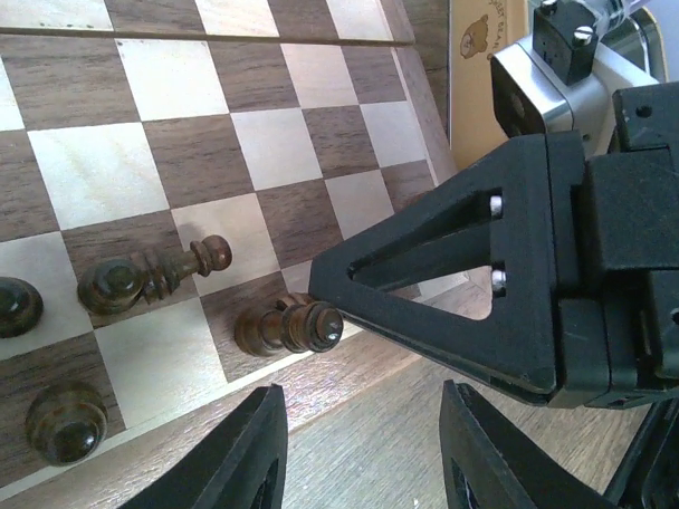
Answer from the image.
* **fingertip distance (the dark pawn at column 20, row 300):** 3.1 in
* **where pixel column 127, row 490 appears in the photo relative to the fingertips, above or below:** below
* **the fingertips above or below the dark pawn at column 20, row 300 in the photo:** below
